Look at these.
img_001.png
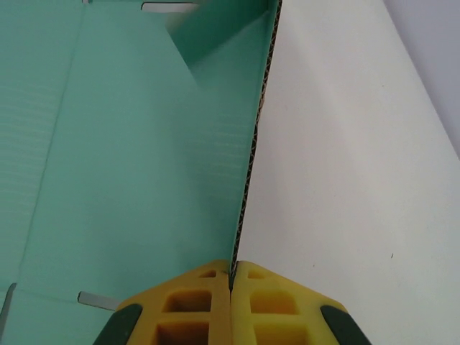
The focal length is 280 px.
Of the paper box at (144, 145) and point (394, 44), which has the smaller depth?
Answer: paper box at (144, 145)
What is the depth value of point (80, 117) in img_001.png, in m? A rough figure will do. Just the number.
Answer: 0.16
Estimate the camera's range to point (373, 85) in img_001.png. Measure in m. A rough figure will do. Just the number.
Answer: 0.35
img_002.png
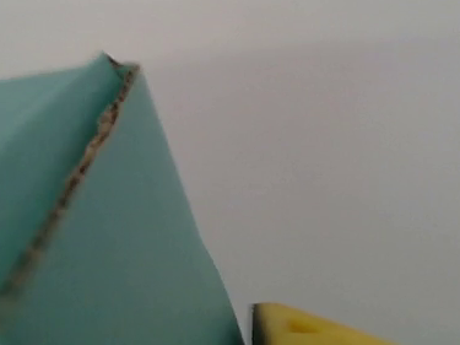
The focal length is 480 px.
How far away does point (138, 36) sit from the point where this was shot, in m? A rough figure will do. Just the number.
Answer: 0.40
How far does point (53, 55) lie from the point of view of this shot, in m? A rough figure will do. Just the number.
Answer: 0.42
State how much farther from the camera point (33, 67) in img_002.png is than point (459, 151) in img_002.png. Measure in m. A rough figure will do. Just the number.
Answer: 0.14
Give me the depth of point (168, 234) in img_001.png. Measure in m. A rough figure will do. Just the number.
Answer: 0.16
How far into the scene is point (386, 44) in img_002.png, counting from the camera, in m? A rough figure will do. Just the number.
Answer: 0.32
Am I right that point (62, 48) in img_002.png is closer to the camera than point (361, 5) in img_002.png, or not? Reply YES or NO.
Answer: NO.
